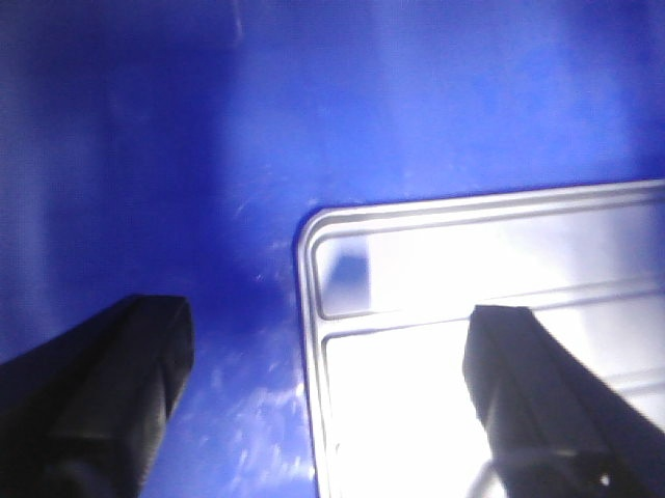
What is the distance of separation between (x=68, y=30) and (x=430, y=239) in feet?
0.601

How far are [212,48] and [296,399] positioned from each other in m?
0.156

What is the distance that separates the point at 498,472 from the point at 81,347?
7.6 centimetres

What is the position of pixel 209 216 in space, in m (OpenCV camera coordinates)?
(-0.048, -0.004, 0.220)

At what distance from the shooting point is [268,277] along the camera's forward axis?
21.9cm

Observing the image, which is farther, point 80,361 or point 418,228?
point 418,228

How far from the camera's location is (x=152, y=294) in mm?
214

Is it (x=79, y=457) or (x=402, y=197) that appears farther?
(x=402, y=197)

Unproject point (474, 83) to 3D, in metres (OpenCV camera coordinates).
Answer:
(0.071, -0.066, 0.238)

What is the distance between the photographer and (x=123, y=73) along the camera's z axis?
225 millimetres

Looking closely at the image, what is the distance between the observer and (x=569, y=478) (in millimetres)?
73

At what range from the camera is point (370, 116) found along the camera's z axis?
0.755 ft

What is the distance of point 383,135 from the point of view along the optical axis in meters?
0.230

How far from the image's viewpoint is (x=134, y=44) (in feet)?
0.746

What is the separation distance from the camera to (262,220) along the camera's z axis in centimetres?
22.2

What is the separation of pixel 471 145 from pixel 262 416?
15.0 cm

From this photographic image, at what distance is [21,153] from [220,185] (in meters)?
0.084

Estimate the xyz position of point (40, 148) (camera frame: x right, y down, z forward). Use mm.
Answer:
(-118, -33, 219)

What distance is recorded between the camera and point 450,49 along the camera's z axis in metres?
0.237

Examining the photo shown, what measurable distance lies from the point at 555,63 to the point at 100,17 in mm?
207
